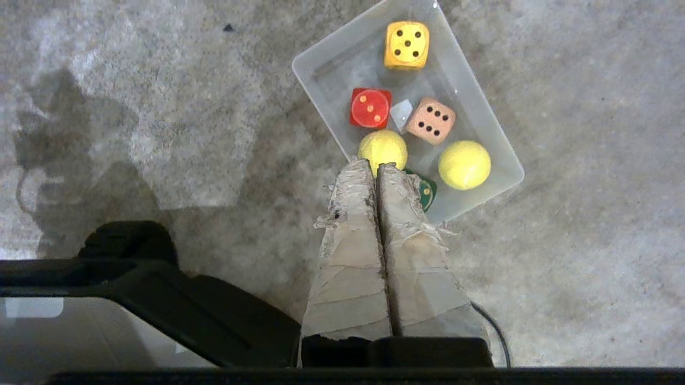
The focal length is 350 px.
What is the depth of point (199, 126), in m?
0.505
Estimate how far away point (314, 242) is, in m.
0.535
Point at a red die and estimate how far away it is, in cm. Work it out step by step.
Position in the image: (370, 110)
Edges: (368, 127), (372, 88)
Size in the image = √((372 - 368)² + (127 - 88)²) = 39 px
Actual size ≈ 4.9 cm
Depth = focal length × actual size / size in the image = 350 × 4.9 / 39 = 44.0 cm
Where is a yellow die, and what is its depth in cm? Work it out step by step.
Position in the image: (408, 35)
Edges: (405, 69), (409, 21)
Size in the image = √((409 - 405)² + (69 - 21)²) = 48 px
Actual size ≈ 5.5 cm
Depth = focal length × actual size / size in the image = 350 × 5.5 / 48 = 40.1 cm
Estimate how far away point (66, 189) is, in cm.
53.8
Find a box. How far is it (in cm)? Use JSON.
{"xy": [339, 66], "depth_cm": 47.5}
